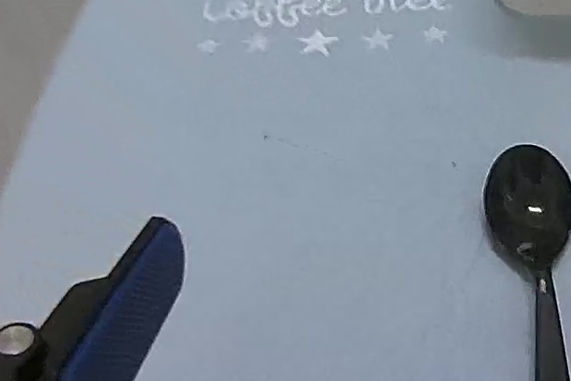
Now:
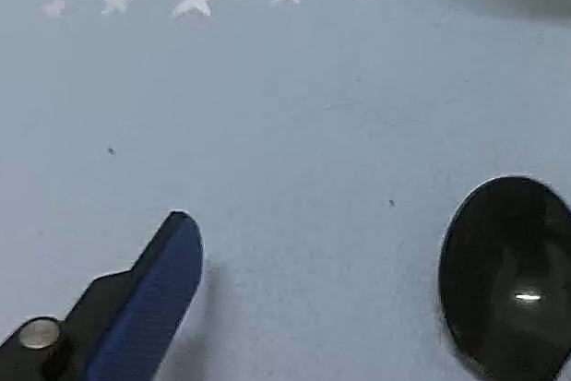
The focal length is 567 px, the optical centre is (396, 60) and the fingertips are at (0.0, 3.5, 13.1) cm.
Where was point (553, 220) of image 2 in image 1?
[551, 167]
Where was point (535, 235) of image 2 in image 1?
[538, 173]
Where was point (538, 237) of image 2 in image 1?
[540, 174]
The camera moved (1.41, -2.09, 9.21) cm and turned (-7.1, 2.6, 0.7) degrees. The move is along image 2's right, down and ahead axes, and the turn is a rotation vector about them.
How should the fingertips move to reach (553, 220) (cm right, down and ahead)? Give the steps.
In image 1: (551, 167)
Lens distortion: large, but it has little effect on this depth
Without the rotation = (551, 167) rotated by (7.1, -2.6, -0.7) degrees = (522, 93)
Shift in y = 93 - 220 = -127 px
Pixels from centre = 93 - 60 = 33 px
Depth = (focal length · move down - pixels from centre · move ahead) / shift = (567 · (-2.09) - 33 · 9.21) / (-127) = (-1185.03 - 303.93) / (-127) = -1488.96 / (-127) = 11.7 cm
Right of the camera ≈ 3.4 cm
Down from the camera ≈ 3.5 cm
From the fingertips = (right, down, depth) - fingertips = (3.4, 3.5, 11.7) - (0.0, 3.5, 13.1) = (3.4, 0.0, -1.4) cm
Is that point where the fingertips would close? maybe
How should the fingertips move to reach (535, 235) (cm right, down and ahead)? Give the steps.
In image 1: (538, 173)
Lens distortion: large, but it has little effect on this depth
Without the rotation = (538, 173) rotated by (7.1, -2.6, -0.7) degrees = (510, 99)
Shift in y = 99 - 235 = -136 px
Pixels from centre = 99 - 60 = 39 px
Depth = (focal length · move down - pixels from centre · move ahead) / shift = (567 · (-2.09) - 39 · 9.21) / (-136) = (-1185.03 - 359.19) / (-136) = -1544.22 / (-136) = 11.4 cm
Right of the camera ≈ 3.0 cm
Down from the camera ≈ 3.7 cm
From the fingertips = (right, down, depth) - fingertips = (3.0, 3.7, 11.4) - (0.0, 3.5, 13.1) = (3.0, 0.2, -1.7) cm
Is that point where the fingertips would close? maybe
